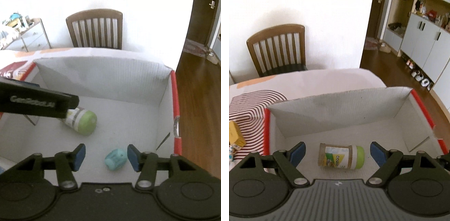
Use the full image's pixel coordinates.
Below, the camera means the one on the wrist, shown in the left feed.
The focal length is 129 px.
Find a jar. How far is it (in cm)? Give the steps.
Position in the image: (82, 122)
Edges: (74, 130), (87, 110)
Size in the image = sqrt((87 - 74)**2 + (130 - 110)**2) = 24 px
Actual size ~ 4.4 cm
Distance from the camera = focal length * actual size / size in the image = 129 * 4.4 / 24 = 23.7 cm
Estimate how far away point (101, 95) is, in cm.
28.6
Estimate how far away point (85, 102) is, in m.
0.293
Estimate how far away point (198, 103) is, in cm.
116.8
